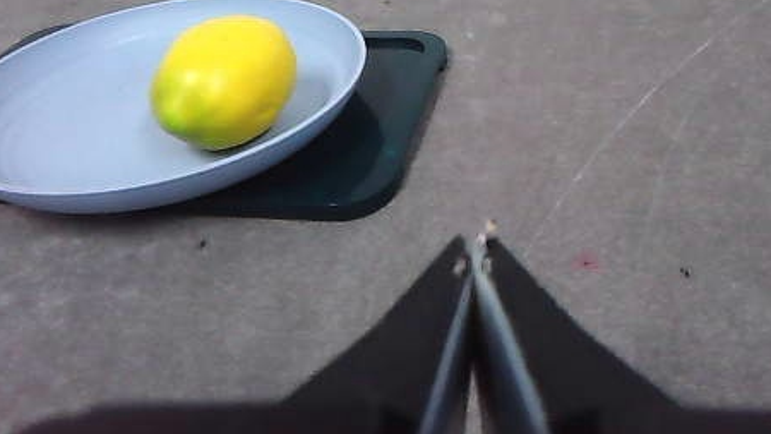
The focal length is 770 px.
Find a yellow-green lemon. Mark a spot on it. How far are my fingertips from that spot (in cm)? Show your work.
Where the fingertips would meet: at (473, 256), depth: about 13.4 cm
Yellow-green lemon: at (223, 81), depth: about 33.9 cm
Ahead = object depth - fingertip depth = 33.9 - 13.4 = 20.5 cm
Right of the fingertips: about -11.0 cm
Down from the fingertips: about -3.7 cm
Total distance = sqrt(ahead^2 + right^2 + down^2) = sqrt(20.5^2 + (-11.0)^2 + (-3.7)^2) = 23.6 cm
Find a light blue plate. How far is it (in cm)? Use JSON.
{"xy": [33, 129], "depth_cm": 39.0}
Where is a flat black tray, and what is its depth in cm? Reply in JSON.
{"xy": [377, 129], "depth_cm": 38.3}
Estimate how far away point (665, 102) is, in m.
0.40
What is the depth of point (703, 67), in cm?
42.2
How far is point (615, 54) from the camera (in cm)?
44.2
